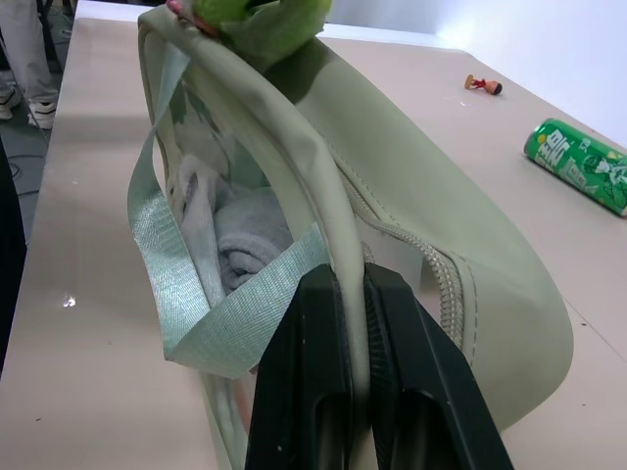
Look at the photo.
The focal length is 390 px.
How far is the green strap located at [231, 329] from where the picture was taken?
Roughly 10.5 cm
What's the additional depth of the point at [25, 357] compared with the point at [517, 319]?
Roughly 11.3 cm
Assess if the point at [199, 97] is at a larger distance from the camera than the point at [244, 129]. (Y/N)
Y
